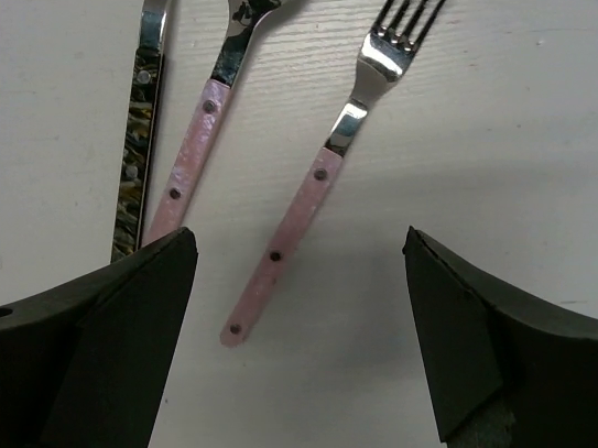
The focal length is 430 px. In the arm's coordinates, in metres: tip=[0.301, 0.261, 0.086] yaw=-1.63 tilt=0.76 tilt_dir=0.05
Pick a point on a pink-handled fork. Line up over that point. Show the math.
Pink-handled fork: pixel (329, 157)
Where the gripper would land: (318, 209)
Gap right in the picture ≈ 0.006 m
Gap up in the picture ≈ 0.025 m
Picture right, in the arm's axes = (cos(yaw), sin(yaw)) = (cos(-1.63), sin(-1.63)) = (-0.059, -0.998)
Picture up, in the arm's axes = (-sin(yaw), cos(yaw)) = (0.998, -0.059)
Move = gap right * picture right + gap up * picture up = 0.006 * (-0.059, -0.998) + 0.025 * (0.998, -0.059) = (0.025, -0.007) m
Target = tip + move = (0.301, 0.261) + (0.025, -0.007) = (0.326, 0.254) m
Distance to move = sqrt(0.025^2 + (-0.007)^2) = 0.026 m
Already lined up (within 0.02 m)? 0.026 >= 0.02, so no
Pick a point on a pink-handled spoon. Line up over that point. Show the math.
Pink-handled spoon: pixel (221, 76)
Where the gripper would land: (318, 209)
Gap right in the picture ≈ -0.046 m
Gap up in the picture ≈ 0.063 m
Picture right, in the arm's axes = (cos(yaw), sin(yaw)) = (cos(-1.63), sin(-1.63)) = (-0.059, -0.998)
Picture up, in the arm's axes = (-sin(yaw), cos(yaw)) = (0.998, -0.059)
Move = gap right * picture right + gap up * picture up = -0.046 * (-0.059, -0.998) + 0.063 * (0.998, -0.059) = (0.066, 0.042) m
Target = tip + move = (0.301, 0.261) + (0.066, 0.042) = (0.367, 0.303) m
Distance to move = sqrt(0.066^2 + 0.042^2) = 0.078 m
Already lined up (within 0.02 m)? 0.078 >= 0.02, so no
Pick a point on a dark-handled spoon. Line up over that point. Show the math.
Dark-handled spoon: pixel (143, 87)
Where the gripper would land: (318, 209)
Gap right in the picture ≈ -0.083 m
Gap up in the picture ≈ 0.057 m
Picture right, in the arm's axes = (cos(yaw), sin(yaw)) = (cos(-1.63), sin(-1.63)) = (-0.059, -0.998)
Picture up, in the arm's axes = (-sin(yaw), cos(yaw)) = (0.998, -0.059)
Move = gap right * picture right + gap up * picture up = -0.083 * (-0.059, -0.998) + 0.057 * (0.998, -0.059) = (0.062, 0.079) m
Target = tip + move = (0.301, 0.261) + (0.062, 0.079) = (0.363, 0.340) m
Distance to move = sqrt(0.062^2 + 0.079^2) = 0.100 m
Already lined up (within 0.02 m)? 0.100 >= 0.02, so no
